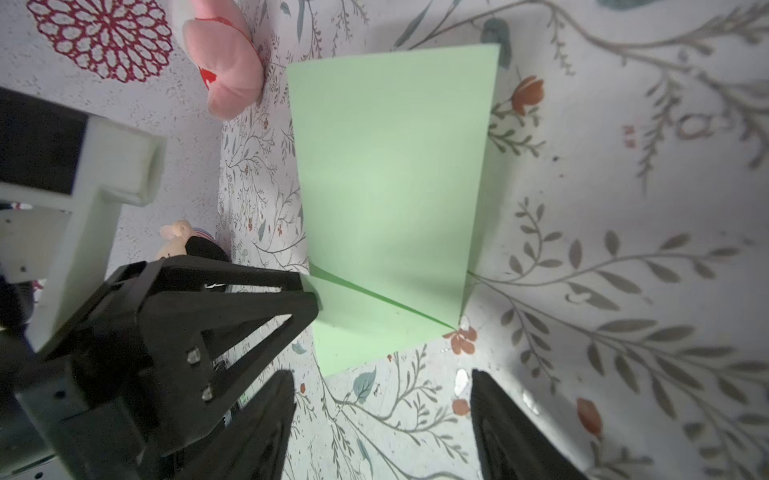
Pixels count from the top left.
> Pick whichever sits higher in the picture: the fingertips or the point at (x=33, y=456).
The fingertips.
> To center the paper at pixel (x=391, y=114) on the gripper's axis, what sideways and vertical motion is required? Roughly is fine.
Right 0.01 m, then up 0.08 m.
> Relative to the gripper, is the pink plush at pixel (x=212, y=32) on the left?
Yes.
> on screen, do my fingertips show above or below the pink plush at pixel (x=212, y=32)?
Below.
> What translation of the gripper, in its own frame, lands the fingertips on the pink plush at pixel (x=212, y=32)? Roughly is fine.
Left 0.16 m, then up 0.13 m, then forward 0.26 m.
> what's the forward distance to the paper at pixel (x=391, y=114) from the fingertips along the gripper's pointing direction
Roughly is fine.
0.06 m.
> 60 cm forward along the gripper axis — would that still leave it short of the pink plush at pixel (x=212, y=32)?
No.
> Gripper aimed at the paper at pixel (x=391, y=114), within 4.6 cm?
No.
